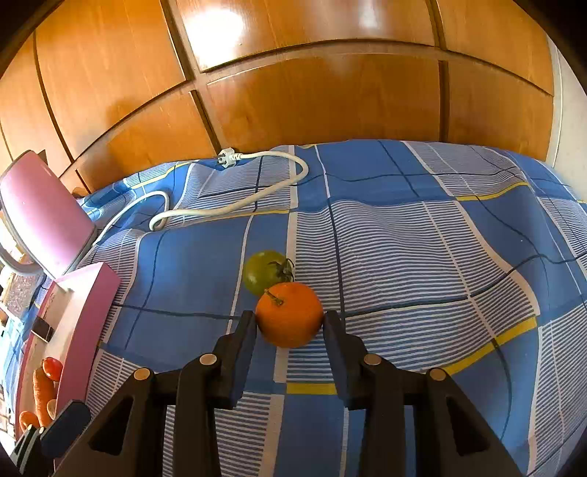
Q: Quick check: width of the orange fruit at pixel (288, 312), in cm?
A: 3.5
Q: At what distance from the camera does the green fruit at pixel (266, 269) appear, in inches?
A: 5.6
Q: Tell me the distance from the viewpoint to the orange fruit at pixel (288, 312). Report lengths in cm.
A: 11.2
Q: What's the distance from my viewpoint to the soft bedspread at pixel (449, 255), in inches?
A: 5.6
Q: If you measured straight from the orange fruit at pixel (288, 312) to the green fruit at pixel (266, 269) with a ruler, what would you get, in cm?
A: 3.9
